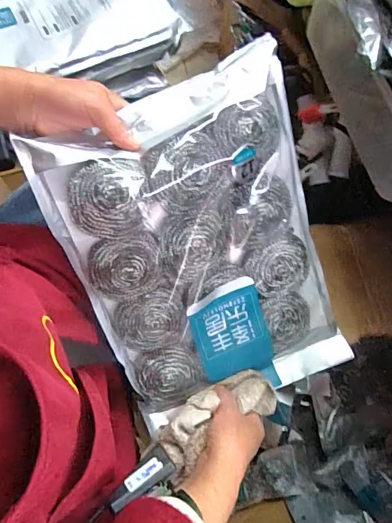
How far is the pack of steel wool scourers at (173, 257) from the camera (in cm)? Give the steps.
Edges: (162, 89), (283, 387)
True size ≈ 36.8 cm
Size in the image = √((283 − 162)² + (387 − 89)²) = 322 px
Focal length ≈ 400 px
Depth = focal length × true size / size in the image = 400 × 36.8 / 322 = 45.7 cm
